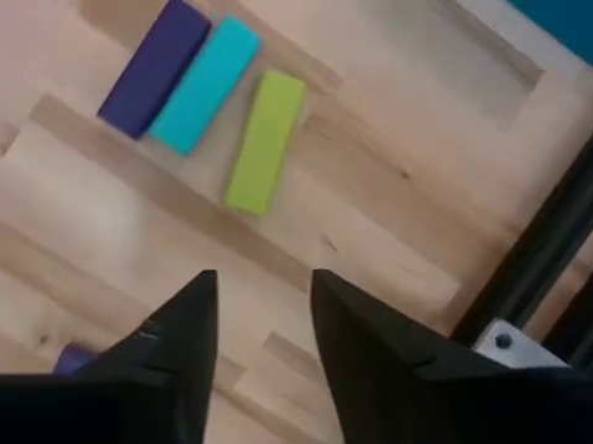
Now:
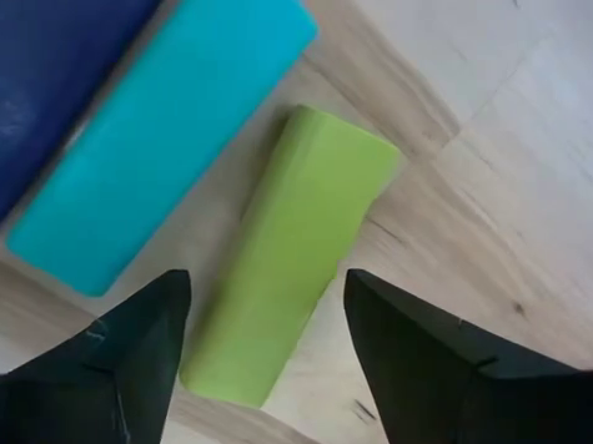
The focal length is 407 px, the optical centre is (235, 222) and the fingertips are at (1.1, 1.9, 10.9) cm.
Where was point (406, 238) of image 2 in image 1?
[331, 137]
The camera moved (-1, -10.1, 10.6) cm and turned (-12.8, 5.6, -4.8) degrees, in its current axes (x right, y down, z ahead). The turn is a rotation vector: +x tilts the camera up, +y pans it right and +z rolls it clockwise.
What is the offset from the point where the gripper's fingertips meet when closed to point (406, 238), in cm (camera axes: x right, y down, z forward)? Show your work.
Same point in image 1: (331, 137)
Lens distortion: small
With the camera's turn undone = (331, 137) rotated by (12.8, -5.6, 4.8) degrees = (306, 46)
Shift in y = 46 - 238 = -192 px
Pixels from centre = 46 - 222 = -176 px
Depth = (focal length * move down - pixels from centre * move ahead) / shift = (407 * (-10.1) - (-176) * 10.6) / (-192) = (-4110.7 - (-1865.6)) / (-192) = -2245.1 / (-192) = 11.7 cm
Right of the camera = (x - centre x) * depth / focal length = (406 - 235) * 11.7 / 407 = 4.9 cm
Down from the camera = (y - centre y) * depth / focal length = (238 - 222) * 11.7 / 407 = 0.5 cm
From the fingertips = (right, down, depth) - fingertips = (4.9, 0.5, 11.7) - (1.1, 1.9, 10.9) = (3.8, -1.4, 0.8) cm
Would the fingertips close on that exact spot? maybe
